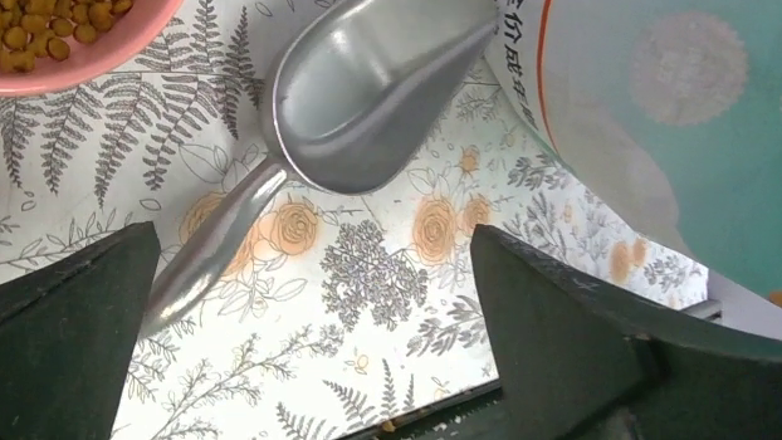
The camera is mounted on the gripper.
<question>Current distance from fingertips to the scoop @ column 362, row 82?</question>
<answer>Distance from the claw tips to the scoop is estimated at 12.9 cm.</answer>
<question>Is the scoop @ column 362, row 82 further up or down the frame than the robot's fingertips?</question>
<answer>The scoop @ column 362, row 82 is further up in the frame.</answer>
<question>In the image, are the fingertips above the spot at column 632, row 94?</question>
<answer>No.</answer>
